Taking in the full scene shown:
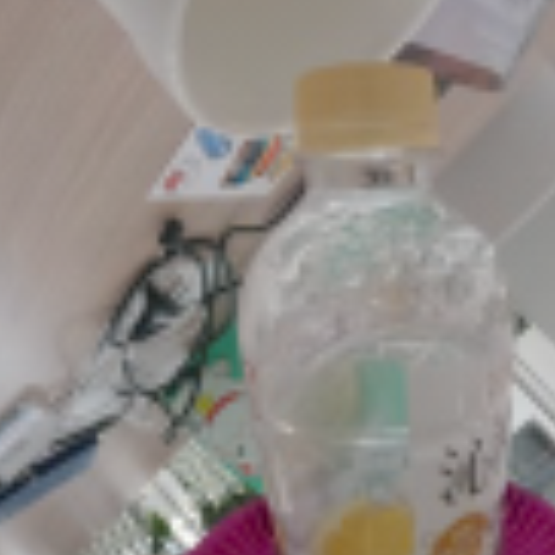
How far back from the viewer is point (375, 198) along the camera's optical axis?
3.95 inches

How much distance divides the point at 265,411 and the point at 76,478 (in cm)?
67.8

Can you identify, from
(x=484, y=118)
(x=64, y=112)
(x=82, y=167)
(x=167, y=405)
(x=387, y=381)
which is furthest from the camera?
(x=484, y=118)

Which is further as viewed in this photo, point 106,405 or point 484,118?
point 484,118

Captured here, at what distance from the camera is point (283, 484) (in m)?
0.104

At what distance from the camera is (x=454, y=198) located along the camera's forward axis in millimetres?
928

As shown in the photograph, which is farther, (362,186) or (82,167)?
(82,167)

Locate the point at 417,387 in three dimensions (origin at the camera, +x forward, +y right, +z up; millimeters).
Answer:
(89, 24, -19)

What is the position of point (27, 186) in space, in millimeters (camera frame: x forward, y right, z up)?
(236, -124, 43)

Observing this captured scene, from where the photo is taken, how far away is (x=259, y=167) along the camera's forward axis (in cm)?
40.2

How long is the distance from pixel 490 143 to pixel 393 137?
885 mm

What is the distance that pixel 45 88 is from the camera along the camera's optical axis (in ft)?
0.655

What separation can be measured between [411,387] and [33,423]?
0.414 metres

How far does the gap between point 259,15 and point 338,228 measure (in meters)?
0.074

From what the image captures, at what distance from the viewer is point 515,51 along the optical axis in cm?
41.4

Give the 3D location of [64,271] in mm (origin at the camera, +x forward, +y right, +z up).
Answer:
(314, -134, 3)

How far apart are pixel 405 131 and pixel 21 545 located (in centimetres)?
86.1

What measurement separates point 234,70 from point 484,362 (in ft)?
0.294

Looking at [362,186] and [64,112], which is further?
[64,112]

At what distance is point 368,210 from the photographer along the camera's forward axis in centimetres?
9.9

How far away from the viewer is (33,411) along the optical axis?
1.316ft

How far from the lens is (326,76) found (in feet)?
0.325

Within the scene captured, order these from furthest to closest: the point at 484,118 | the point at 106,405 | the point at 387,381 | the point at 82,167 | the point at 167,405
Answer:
the point at 484,118 → the point at 167,405 → the point at 106,405 → the point at 82,167 → the point at 387,381
